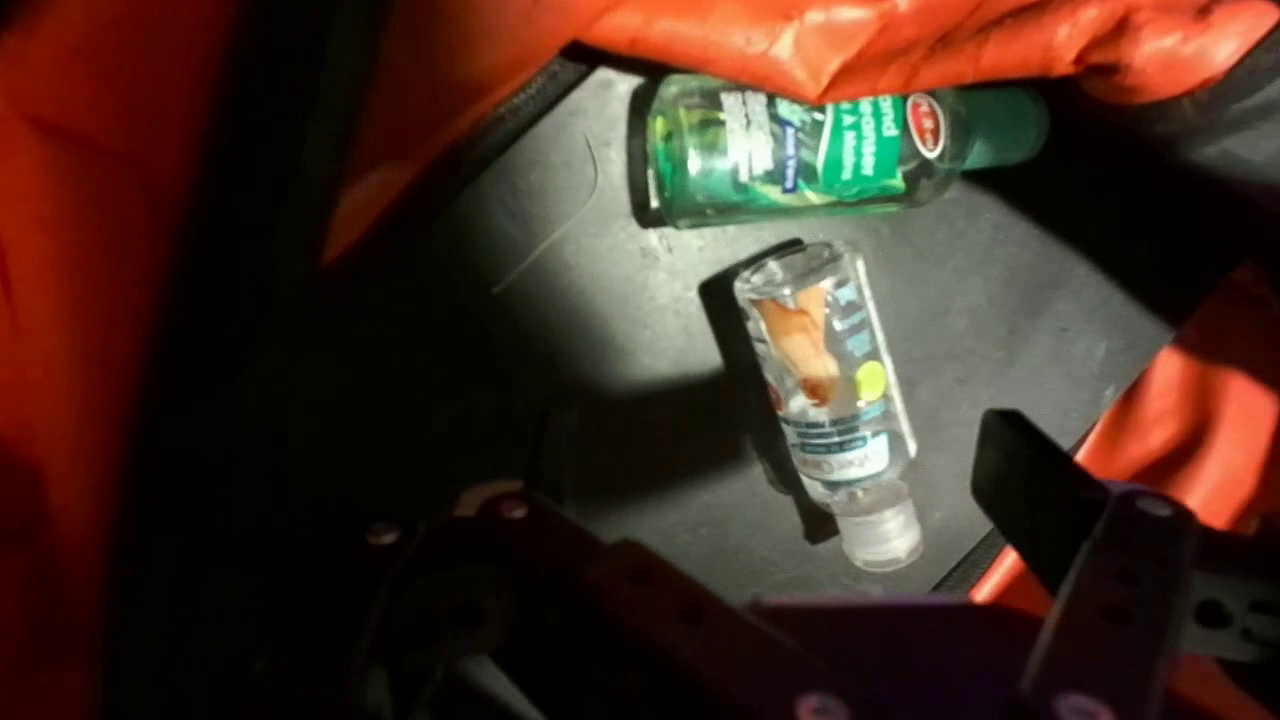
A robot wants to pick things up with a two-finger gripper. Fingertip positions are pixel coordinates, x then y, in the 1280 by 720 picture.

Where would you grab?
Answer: [[705, 444], [928, 416]]

